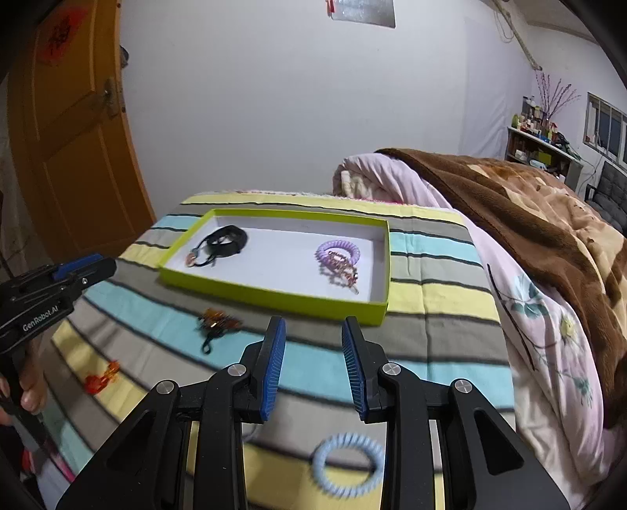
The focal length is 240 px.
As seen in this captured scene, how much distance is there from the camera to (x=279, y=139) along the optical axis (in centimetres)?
116.8

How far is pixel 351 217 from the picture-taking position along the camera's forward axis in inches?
12.81

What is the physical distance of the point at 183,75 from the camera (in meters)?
0.802

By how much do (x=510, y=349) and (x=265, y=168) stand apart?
1323 mm

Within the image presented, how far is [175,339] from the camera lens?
21.8 cm

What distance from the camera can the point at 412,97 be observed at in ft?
3.694

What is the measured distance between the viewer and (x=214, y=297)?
261 mm

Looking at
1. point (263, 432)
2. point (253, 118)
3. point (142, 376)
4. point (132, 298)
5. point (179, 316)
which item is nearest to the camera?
point (263, 432)

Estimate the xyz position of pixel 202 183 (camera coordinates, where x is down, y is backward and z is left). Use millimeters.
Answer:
(-452, -1213, 617)

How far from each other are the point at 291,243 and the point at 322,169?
112.9 cm

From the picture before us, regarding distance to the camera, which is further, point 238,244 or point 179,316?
point 238,244

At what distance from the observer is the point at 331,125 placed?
1.177m

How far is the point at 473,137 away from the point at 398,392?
2.051 m

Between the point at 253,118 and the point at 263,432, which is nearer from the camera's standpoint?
the point at 263,432

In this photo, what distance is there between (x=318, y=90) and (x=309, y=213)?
109.1 cm

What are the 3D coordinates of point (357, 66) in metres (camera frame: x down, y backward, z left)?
(-1.072, -0.972, -0.253)

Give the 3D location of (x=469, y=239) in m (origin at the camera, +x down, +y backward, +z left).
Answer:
(-0.040, -0.326, -0.254)

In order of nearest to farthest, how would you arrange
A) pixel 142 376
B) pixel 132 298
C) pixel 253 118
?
pixel 142 376
pixel 132 298
pixel 253 118

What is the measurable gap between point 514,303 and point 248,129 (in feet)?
4.251

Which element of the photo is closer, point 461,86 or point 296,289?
point 296,289

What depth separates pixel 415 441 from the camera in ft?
0.152

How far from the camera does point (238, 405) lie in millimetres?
66

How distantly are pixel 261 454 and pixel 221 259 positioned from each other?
0.806ft
